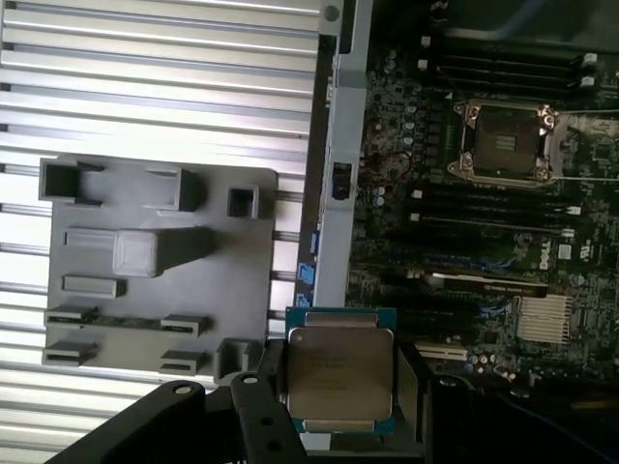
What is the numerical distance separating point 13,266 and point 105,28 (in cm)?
25.5

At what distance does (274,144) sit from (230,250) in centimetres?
11.2

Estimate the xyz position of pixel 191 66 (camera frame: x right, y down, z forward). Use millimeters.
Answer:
(-117, -167, 372)

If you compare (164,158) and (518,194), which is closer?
(518,194)

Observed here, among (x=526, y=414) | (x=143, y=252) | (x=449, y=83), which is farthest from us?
(x=449, y=83)

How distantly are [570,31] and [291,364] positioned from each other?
14.37 inches

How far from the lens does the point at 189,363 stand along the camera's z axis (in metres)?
0.354

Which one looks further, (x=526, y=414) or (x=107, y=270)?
(x=107, y=270)

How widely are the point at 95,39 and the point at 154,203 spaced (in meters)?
0.173

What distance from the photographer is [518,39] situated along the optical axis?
0.342 m

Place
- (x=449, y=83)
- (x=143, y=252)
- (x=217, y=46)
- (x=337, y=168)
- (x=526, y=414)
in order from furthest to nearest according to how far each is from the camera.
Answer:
(x=217, y=46)
(x=449, y=83)
(x=143, y=252)
(x=337, y=168)
(x=526, y=414)

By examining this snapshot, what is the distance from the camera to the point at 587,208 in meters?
0.354

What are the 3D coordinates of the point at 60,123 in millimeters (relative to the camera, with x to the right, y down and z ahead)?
(-249, -113, 376)

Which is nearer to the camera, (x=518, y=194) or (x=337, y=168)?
(x=337, y=168)

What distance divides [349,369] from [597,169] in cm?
34.1

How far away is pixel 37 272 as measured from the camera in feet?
1.255

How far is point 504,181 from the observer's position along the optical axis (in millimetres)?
351

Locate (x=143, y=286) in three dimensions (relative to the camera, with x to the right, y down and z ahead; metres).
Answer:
(-0.164, 0.049, 0.374)

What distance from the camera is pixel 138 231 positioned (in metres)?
0.235

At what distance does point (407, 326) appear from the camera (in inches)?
14.05

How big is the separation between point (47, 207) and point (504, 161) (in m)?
0.445

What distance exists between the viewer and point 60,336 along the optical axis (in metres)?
0.374

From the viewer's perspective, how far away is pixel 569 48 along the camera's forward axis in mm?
343
